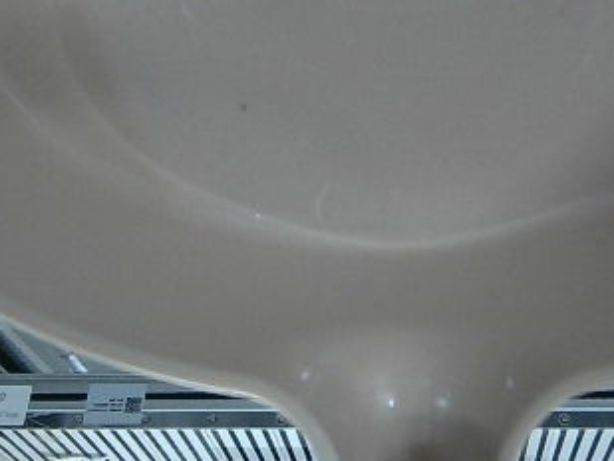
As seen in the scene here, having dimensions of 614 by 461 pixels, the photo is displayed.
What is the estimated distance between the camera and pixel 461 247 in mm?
199

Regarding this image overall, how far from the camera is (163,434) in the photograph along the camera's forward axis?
3.519 feet

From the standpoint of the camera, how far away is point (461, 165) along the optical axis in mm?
202

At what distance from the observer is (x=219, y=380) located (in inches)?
6.07

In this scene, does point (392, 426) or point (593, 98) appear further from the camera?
point (593, 98)

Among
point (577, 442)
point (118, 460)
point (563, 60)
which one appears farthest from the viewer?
point (118, 460)

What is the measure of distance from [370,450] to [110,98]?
0.101 m

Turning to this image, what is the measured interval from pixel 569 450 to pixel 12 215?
984 mm

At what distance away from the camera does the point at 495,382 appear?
0.502ft

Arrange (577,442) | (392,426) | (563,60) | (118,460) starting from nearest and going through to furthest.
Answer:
1. (392,426)
2. (563,60)
3. (577,442)
4. (118,460)

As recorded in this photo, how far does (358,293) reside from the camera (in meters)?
0.182

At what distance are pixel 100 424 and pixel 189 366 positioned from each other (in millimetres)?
965

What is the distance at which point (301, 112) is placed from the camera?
0.203m

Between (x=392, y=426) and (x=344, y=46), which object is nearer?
(x=392, y=426)

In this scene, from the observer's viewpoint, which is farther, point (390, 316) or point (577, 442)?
point (577, 442)

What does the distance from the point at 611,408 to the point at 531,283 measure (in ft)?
2.947

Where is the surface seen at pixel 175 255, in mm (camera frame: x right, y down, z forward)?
(-26, 5, 188)

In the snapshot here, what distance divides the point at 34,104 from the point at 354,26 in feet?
0.233

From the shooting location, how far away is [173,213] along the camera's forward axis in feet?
0.661

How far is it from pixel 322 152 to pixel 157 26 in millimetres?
45

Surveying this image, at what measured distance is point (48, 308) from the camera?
0.157m

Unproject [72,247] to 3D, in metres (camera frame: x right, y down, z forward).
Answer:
(-0.044, 0.003, 0.176)

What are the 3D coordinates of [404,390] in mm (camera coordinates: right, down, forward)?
(16, 27, 154)
